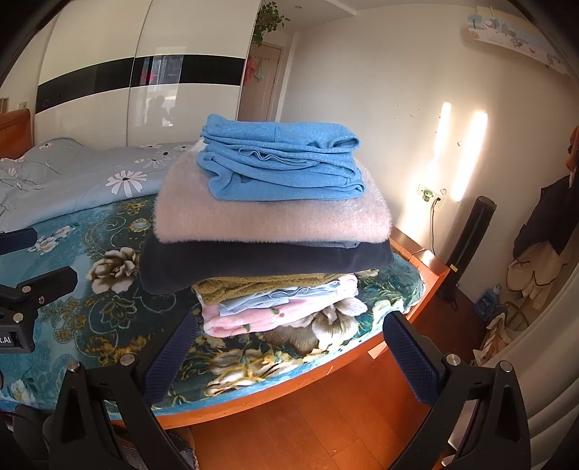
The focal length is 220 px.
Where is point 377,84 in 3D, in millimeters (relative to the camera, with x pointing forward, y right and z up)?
(1799, 968, 1811)

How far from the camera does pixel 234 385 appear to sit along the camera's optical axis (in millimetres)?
296

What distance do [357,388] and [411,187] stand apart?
1.883 m

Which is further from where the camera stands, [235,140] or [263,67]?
[263,67]

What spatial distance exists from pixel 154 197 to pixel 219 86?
153.8 centimetres

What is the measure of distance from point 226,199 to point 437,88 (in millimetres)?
2296

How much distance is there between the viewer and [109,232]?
491mm

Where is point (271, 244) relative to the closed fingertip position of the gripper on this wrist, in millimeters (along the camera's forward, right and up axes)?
(150, -22, 43)

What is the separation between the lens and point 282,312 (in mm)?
352

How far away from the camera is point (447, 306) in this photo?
1.288 metres

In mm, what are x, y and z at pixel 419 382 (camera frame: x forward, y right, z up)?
(75, 59, -60)

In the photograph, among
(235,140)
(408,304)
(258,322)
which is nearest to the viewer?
(235,140)

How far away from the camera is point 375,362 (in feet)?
2.778

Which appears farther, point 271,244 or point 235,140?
point 271,244

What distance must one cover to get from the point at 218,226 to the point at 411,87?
239.5 centimetres

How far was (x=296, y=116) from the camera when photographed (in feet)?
9.631

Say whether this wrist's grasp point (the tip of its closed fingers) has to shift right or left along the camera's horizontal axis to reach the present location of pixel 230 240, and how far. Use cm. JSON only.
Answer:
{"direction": "left", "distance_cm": 7.0}

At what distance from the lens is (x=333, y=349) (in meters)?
0.392

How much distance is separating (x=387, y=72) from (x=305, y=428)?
9.503 ft

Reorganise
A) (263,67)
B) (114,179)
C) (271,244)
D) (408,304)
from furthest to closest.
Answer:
(263,67) > (114,179) > (408,304) > (271,244)

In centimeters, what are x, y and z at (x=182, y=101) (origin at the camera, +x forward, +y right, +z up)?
(146.3, -91.8, 128.4)

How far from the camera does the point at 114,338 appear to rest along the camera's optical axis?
26.6 centimetres

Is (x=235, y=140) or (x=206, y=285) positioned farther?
(x=206, y=285)

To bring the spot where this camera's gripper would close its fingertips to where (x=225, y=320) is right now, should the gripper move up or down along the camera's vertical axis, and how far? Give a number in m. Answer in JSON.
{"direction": "down", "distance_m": 0.069}

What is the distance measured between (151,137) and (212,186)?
1.900 m

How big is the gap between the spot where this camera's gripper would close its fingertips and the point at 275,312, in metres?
0.228

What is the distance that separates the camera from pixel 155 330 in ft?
1.011
